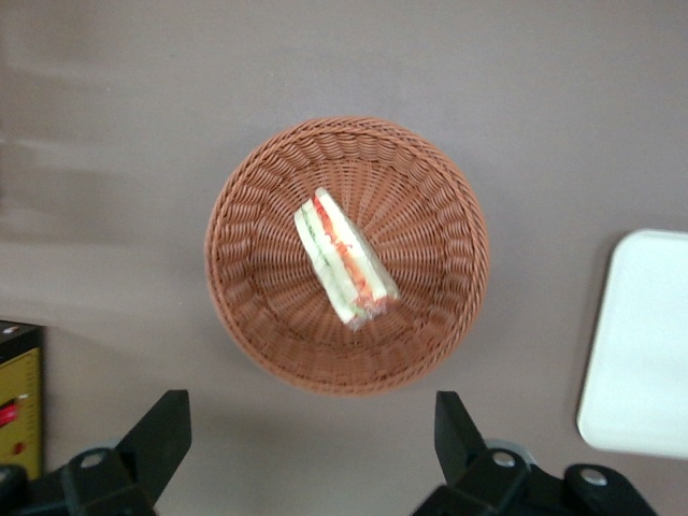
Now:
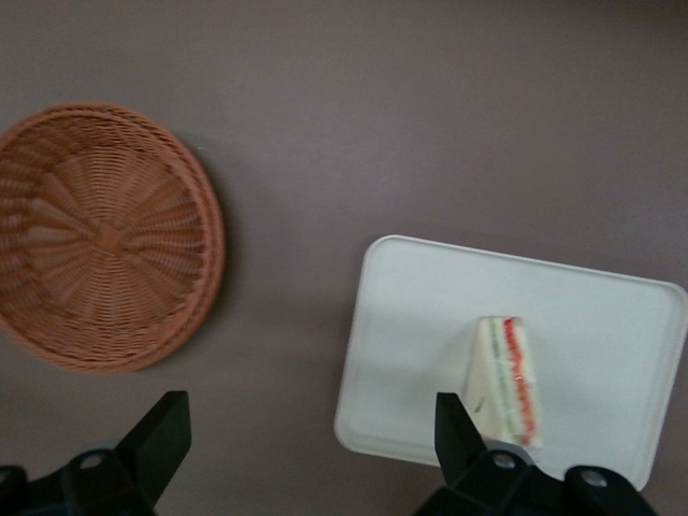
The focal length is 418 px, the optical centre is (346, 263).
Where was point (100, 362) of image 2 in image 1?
[358, 384]
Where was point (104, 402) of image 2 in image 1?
[337, 418]
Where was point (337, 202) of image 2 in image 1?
[582, 199]
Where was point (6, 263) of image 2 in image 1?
[243, 289]
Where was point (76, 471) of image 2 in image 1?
on the gripper
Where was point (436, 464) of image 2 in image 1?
[684, 458]
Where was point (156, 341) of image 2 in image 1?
[411, 358]
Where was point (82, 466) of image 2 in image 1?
on the gripper
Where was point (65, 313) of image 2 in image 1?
[299, 334]
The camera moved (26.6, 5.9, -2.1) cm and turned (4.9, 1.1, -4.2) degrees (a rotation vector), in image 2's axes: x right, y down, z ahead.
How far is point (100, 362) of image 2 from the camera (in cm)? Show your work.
Match in image 1: (358, 384)
Lens distortion: small
Without the rotation = (358, 384) rotated by (-4.9, -1.1, 4.2) degrees = (340, 424)
Disparity in x = 340 - 100 = 240 px
Pixels from centre = 340 - 346 = -6 px
Depth = (focal length * move right - pixels from centre * move ahead) / disparity = (418 * 26.6 - (-6) * (-2.1)) / 240 = (11118.8 - 12.6) / 240 = 11106.2 / 240 = 46.3 cm
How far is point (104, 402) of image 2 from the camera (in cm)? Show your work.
Match in image 1: (337, 418)
Lens distortion: small
Without the rotation = (337, 418) rotated by (-4.9, -1.1, 4.2) degrees = (315, 459)
Disparity in x = 315 - 104 = 211 px
Pixels from centre = 315 - 346 = -31 px
Depth = (focal length * move right - pixels from centre * move ahead) / disparity = (418 * 26.6 - (-31) * (-2.1)) / 211 = (11118.8 - 65.1) / 211 = 11053.7 / 211 = 52.4 cm
